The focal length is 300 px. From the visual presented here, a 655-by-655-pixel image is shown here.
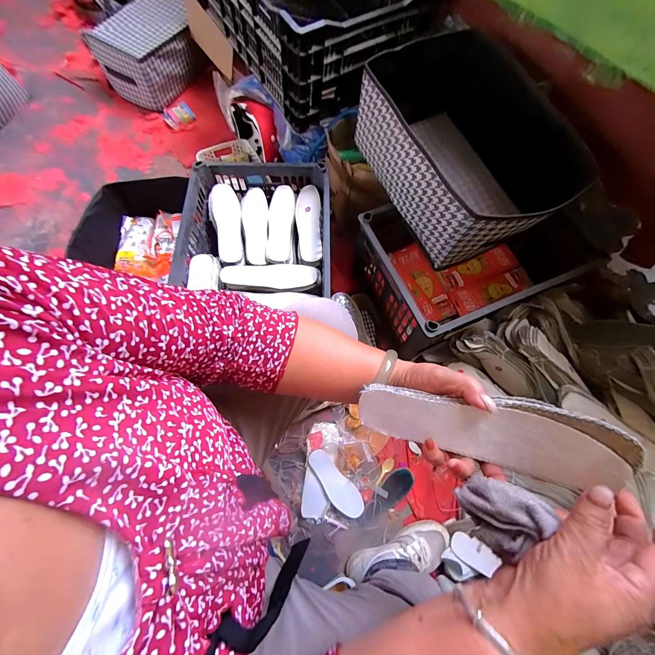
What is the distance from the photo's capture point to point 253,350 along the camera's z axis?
1.073 feet

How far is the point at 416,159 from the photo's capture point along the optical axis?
0.572m

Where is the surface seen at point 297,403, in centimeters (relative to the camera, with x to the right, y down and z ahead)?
(-4.4, 11.1, 44.3)

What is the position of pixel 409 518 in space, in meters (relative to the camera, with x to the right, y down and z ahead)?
(0.200, 0.468, 0.741)

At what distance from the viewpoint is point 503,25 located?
640mm

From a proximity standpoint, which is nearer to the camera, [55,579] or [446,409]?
[55,579]

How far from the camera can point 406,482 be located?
0.758 metres

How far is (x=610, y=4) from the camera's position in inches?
21.64

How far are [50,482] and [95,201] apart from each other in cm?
102.8

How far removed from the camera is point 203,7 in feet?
3.107

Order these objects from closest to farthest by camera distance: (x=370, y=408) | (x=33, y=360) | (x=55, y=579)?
(x=55, y=579) → (x=33, y=360) → (x=370, y=408)

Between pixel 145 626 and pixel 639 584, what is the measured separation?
0.990 ft

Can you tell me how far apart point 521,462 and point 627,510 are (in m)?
0.079

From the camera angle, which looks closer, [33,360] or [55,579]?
[55,579]

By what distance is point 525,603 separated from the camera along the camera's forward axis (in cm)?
20.2

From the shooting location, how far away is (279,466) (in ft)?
2.529

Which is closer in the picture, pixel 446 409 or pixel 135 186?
pixel 446 409

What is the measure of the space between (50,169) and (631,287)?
196.2 centimetres

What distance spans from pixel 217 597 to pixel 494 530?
0.738ft

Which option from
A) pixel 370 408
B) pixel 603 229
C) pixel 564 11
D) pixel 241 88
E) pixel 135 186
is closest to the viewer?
pixel 370 408

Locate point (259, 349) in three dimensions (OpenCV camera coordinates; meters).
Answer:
(-0.073, 0.024, 0.327)

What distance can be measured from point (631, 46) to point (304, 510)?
1134 millimetres

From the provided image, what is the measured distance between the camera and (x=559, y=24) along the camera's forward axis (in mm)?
621
